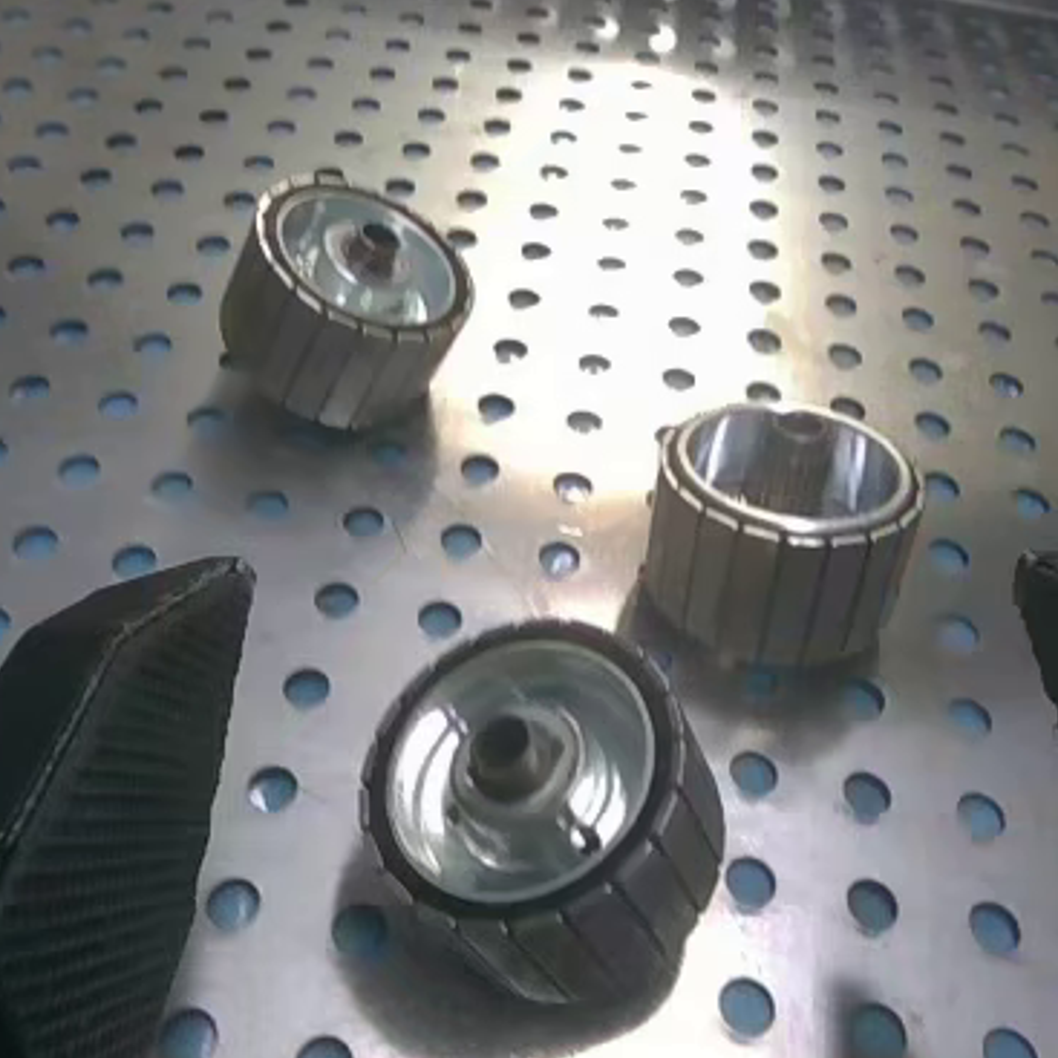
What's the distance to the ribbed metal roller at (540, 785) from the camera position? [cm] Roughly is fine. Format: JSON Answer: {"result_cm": 11}
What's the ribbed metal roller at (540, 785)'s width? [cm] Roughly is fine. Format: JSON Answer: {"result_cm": 4}
